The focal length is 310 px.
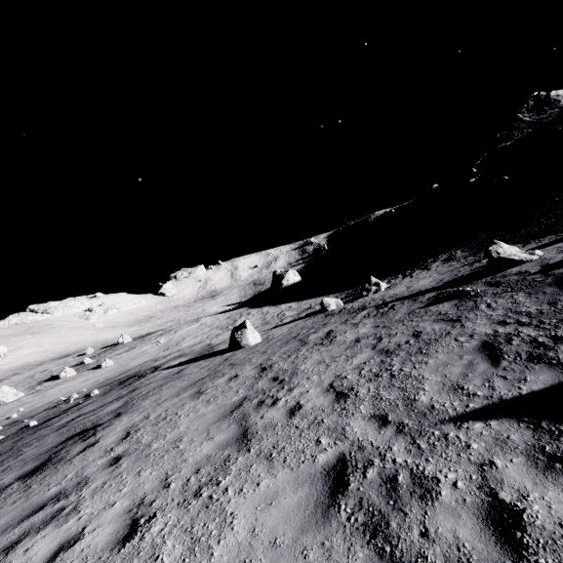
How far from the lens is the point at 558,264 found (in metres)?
9.45

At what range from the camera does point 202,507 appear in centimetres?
451

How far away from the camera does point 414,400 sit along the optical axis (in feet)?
17.5

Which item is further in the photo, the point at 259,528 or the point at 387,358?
the point at 387,358

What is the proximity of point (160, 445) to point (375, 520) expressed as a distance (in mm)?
5287

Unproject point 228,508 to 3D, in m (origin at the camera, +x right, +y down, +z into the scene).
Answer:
(-0.73, 3.19, 4.32)

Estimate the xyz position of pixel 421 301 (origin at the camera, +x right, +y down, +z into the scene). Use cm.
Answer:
(532, 82, 1166)

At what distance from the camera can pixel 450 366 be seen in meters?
6.00

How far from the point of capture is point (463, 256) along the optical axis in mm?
20763

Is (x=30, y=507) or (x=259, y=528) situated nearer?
(x=259, y=528)

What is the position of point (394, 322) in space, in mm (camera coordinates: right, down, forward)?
(3823, 1415, 10340)

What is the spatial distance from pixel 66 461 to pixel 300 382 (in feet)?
19.9

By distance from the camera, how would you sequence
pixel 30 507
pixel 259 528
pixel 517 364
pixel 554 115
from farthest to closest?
pixel 554 115
pixel 30 507
pixel 517 364
pixel 259 528

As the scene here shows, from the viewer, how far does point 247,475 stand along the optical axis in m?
4.89

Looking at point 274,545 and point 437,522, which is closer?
point 437,522

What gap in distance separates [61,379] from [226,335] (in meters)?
14.9

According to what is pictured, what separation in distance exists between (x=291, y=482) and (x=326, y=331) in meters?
8.18

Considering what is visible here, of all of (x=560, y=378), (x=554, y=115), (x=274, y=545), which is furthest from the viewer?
(x=554, y=115)

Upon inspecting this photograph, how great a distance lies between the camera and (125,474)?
20.3ft

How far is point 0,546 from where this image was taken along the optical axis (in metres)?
5.11

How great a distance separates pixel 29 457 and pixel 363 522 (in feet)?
33.4

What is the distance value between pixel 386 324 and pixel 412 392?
16.6ft

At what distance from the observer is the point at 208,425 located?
720 cm
